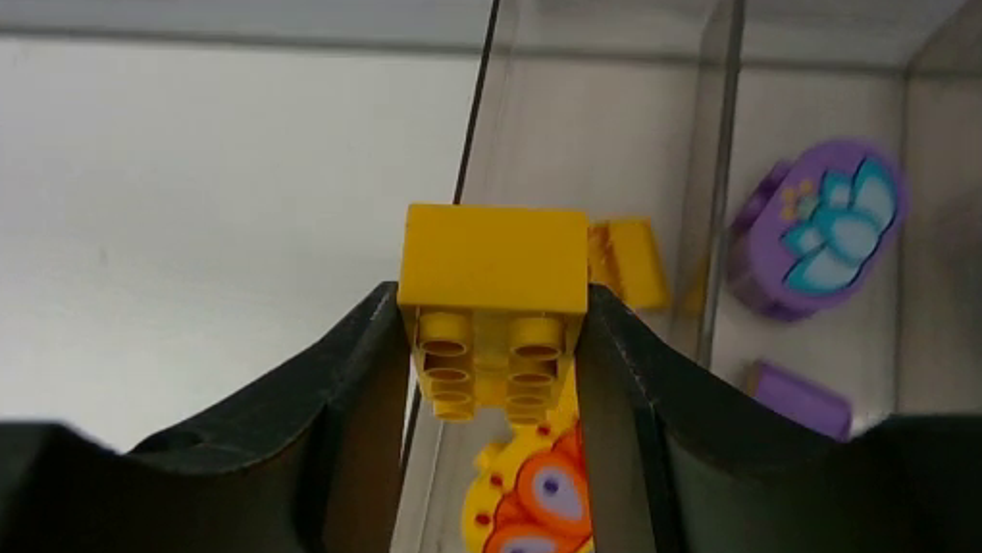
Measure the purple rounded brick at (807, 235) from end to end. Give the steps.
True size ≈ 6.8 cm
Edges: (754, 308), (875, 146)
Size in pixels = √((875 - 754)² + (308 - 146)²) = 202 px
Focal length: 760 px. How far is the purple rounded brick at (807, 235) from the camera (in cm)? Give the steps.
Distance from the camera = focal length × true size / size in pixels = 760 × 6.8 / 202 = 25.6 cm
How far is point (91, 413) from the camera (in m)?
0.276
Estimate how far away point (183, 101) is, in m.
0.311
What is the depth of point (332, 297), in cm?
28.4
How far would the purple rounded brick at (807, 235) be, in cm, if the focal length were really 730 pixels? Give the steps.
Distance from the camera = focal length × true size / size in pixels = 730 × 6.8 / 202 = 24.6 cm
